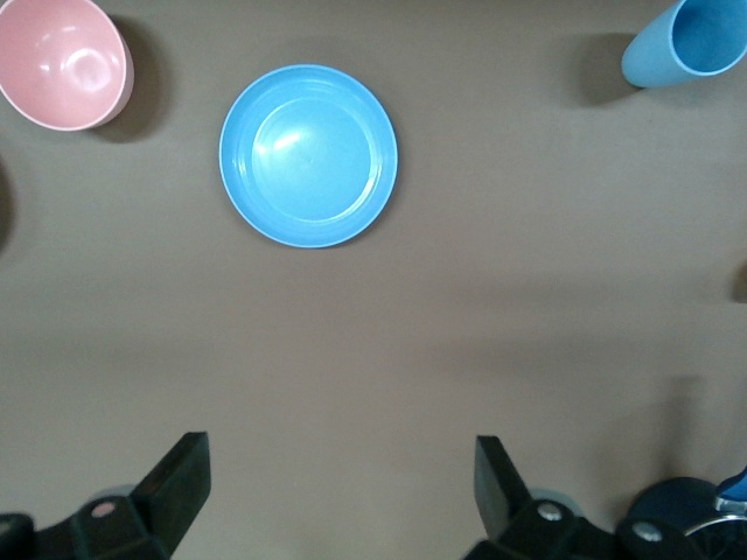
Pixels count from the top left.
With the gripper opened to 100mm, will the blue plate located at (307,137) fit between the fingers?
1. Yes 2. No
2

